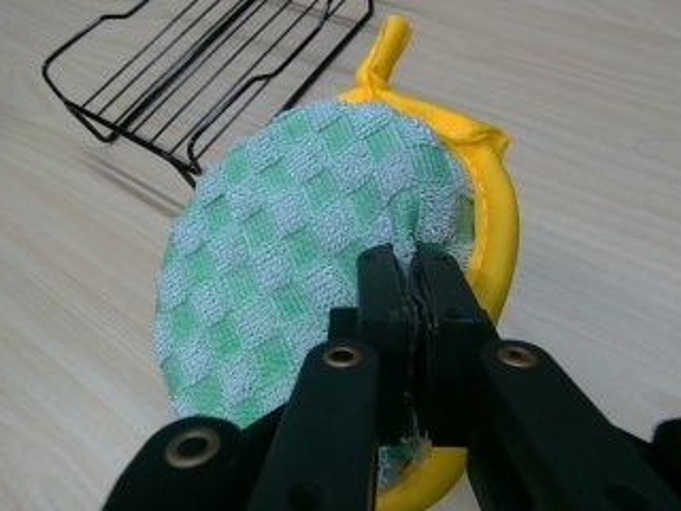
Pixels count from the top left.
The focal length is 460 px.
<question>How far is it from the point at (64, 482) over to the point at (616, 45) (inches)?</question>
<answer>Somewhere around 16.1 in.</answer>
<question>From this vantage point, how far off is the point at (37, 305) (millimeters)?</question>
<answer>The depth is 292 mm.</answer>
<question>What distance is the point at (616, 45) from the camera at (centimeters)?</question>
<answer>It's roughly 29.2 cm from the lens.</answer>
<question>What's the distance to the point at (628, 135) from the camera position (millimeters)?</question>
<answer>The depth is 261 mm.</answer>
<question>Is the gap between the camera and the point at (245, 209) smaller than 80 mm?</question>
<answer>No</answer>
